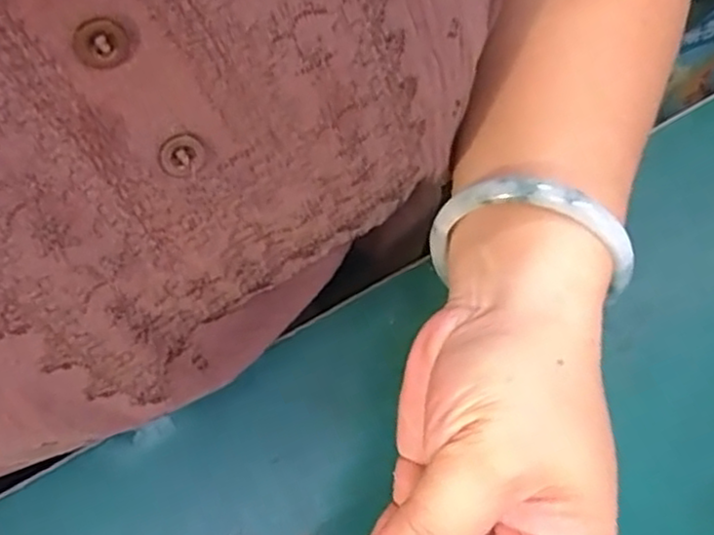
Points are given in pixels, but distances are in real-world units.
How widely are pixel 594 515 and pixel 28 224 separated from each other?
0.173 metres

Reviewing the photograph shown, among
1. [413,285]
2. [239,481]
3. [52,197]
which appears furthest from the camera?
[413,285]

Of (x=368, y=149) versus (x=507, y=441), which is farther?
(x=368, y=149)

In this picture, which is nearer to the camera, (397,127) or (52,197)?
(52,197)

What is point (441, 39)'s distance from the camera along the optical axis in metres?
0.218

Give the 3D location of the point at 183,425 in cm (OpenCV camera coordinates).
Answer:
(-7.7, 7.0, 30.3)

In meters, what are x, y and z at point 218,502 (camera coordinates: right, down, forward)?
(-0.060, 0.102, 0.296)

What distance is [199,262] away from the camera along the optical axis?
20.6 centimetres

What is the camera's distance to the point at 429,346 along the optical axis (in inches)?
9.00

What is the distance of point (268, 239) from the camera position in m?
0.217

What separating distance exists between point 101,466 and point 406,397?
5.86 inches

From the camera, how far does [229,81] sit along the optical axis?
7.23 inches

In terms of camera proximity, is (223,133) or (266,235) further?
(266,235)

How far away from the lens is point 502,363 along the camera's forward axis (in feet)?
0.646

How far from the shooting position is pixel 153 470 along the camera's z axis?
297 mm

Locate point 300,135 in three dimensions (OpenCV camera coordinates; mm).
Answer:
(-17, -38, 201)

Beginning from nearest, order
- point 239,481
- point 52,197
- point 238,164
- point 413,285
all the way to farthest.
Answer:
point 52,197, point 238,164, point 239,481, point 413,285

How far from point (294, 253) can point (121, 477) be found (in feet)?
0.462

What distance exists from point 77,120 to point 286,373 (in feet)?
0.556

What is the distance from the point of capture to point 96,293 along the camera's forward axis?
0.630 feet

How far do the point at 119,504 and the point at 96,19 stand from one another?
0.693 ft

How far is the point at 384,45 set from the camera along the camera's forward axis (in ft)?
0.654

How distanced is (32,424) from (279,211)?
99 millimetres
